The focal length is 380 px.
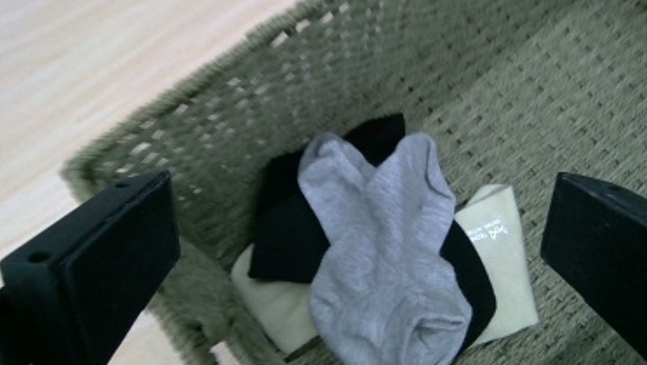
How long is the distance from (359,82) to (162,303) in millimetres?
184

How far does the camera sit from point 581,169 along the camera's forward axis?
0.831ft

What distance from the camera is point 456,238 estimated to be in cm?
22.6

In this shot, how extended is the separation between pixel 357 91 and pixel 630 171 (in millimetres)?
196

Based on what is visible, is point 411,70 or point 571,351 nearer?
point 571,351

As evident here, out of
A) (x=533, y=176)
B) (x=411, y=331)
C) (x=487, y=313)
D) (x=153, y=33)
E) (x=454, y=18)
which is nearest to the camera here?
(x=411, y=331)

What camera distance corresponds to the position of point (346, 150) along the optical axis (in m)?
0.226

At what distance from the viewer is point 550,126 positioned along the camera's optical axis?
26.3 centimetres

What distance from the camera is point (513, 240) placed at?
22.8 centimetres

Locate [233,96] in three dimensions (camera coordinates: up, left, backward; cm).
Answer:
(4.2, 4.3, -18.6)

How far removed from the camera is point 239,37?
0.307 m

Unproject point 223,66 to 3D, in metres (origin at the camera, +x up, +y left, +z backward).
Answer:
(0.049, 0.043, -0.163)

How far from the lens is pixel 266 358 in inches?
7.81

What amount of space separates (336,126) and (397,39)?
0.072m

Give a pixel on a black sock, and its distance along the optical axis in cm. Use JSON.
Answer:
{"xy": [287, 228], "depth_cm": 23.0}

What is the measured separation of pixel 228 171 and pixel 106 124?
123 mm

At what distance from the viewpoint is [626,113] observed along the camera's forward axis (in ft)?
0.857

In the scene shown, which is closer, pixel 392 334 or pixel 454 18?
pixel 392 334

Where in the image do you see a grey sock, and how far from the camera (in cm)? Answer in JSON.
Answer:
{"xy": [385, 256], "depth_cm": 19.3}
